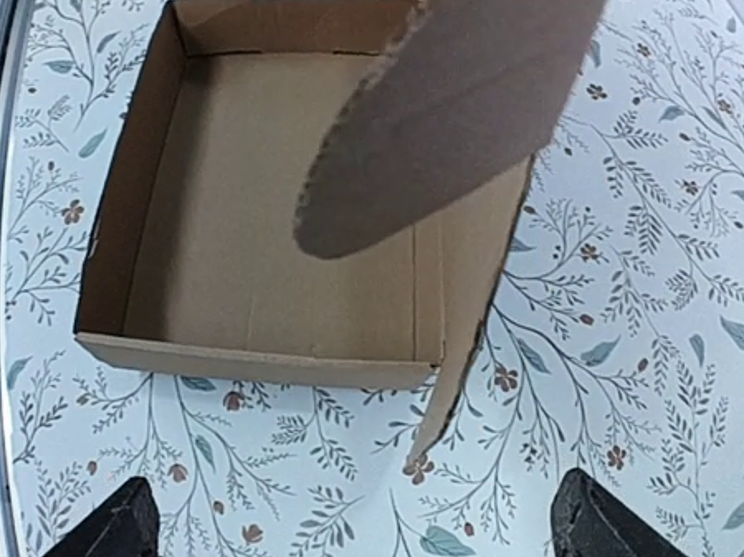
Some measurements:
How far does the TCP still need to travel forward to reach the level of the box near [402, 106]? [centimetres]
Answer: The approach depth from the fingertips to the box near [402, 106] is about 4.2 cm.
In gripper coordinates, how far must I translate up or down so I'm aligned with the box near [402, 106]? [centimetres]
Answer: The up/down offset of the box near [402, 106] from the tool axis, in the end effector's frame, is 6.2 cm up.
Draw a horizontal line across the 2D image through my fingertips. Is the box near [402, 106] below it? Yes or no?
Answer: No.
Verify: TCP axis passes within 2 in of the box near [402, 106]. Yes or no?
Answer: No.
